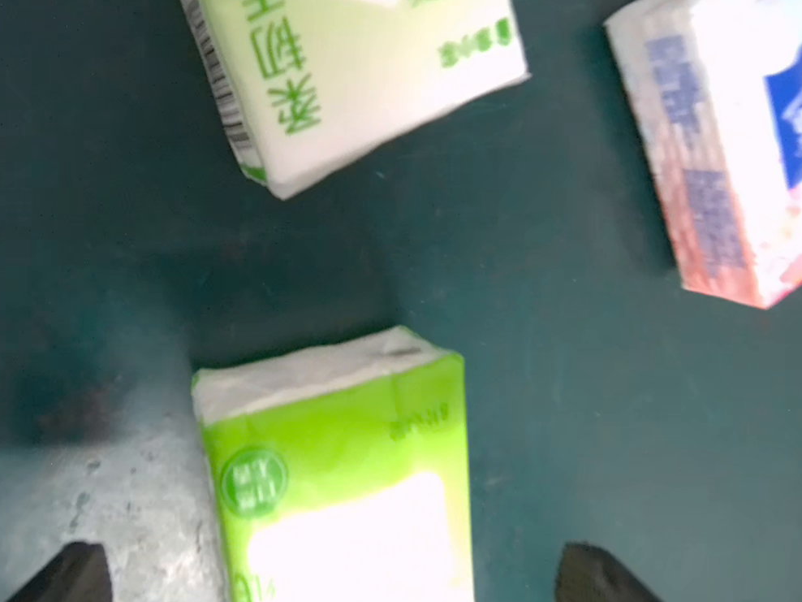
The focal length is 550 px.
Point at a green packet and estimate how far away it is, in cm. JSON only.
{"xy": [335, 429], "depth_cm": 9.9}
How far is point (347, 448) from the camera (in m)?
0.100
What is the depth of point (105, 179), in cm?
10.2
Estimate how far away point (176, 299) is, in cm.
11.0
